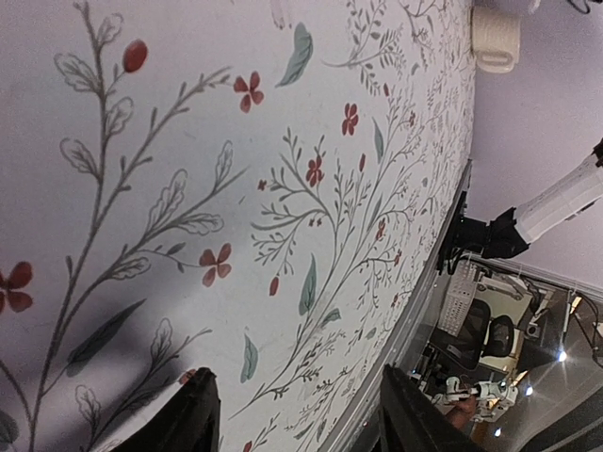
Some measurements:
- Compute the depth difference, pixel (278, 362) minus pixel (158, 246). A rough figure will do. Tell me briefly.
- It's 0.07 m farther away.
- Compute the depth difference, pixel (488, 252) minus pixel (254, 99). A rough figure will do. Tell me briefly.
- It's 0.42 m farther away.
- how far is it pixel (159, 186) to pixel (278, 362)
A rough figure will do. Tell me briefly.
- Somewhere around 0.11 m.
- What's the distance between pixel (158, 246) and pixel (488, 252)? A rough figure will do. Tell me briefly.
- About 0.59 m.
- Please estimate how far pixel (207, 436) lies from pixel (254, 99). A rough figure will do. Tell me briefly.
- Around 0.11 m, point to point.
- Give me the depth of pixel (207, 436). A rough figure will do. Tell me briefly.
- 0.08 m.
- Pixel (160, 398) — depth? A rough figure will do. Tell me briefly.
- Depth: 0.09 m.
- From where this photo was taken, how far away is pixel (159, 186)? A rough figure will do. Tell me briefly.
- It's 0.08 m away.
